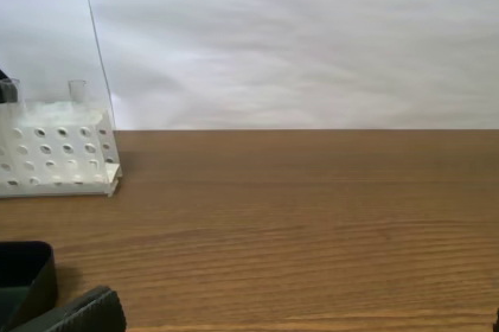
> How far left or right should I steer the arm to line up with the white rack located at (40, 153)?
28.8 centimeters left
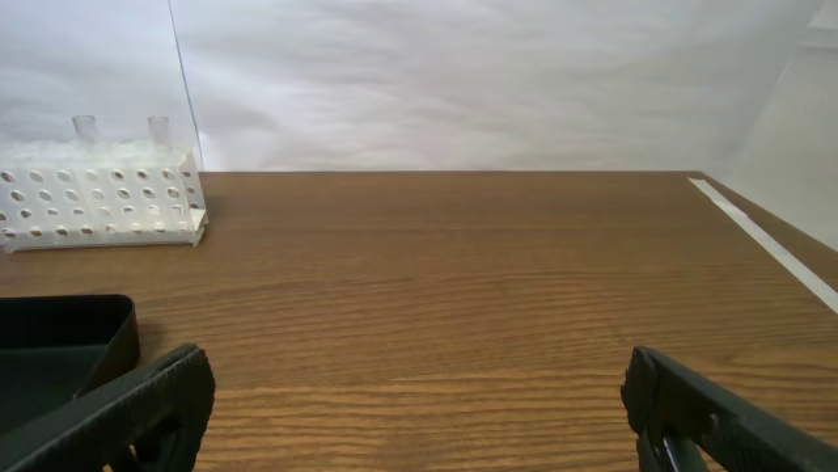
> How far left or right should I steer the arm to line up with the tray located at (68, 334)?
26.3 centimeters left
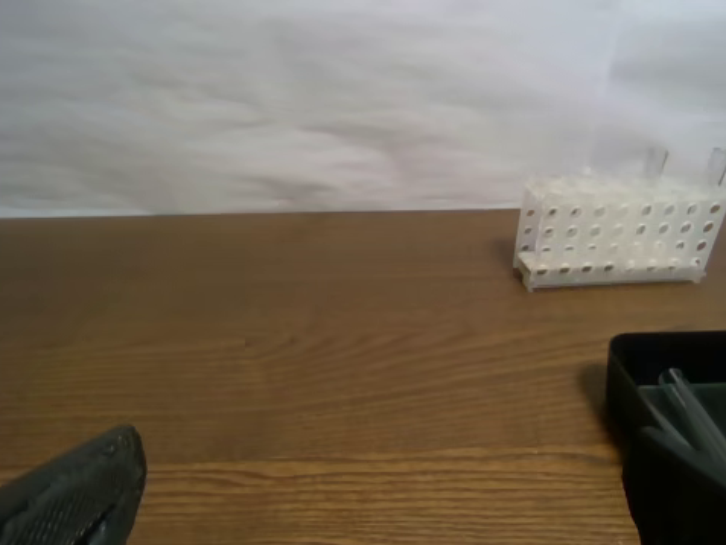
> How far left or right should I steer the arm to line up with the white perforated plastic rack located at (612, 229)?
18.7 centimeters right
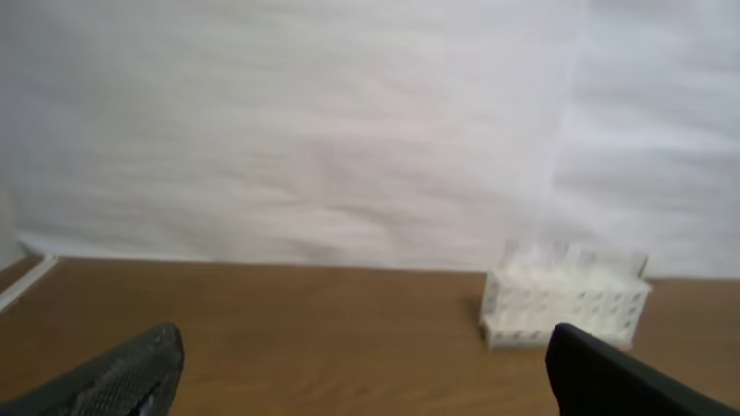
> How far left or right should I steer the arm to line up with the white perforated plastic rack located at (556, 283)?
21.2 centimeters right
